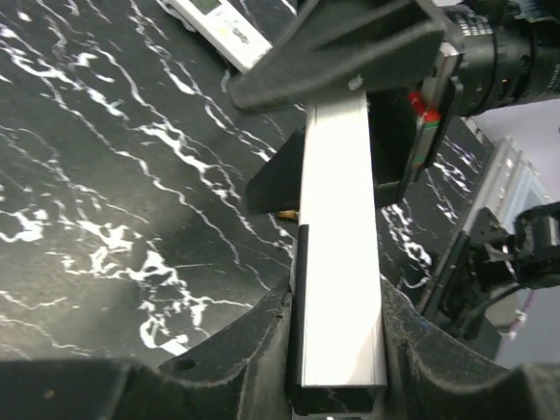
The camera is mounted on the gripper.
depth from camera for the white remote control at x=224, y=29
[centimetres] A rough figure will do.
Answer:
41
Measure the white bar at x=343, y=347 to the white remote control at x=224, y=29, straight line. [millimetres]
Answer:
397
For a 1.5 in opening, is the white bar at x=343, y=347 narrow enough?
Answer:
yes
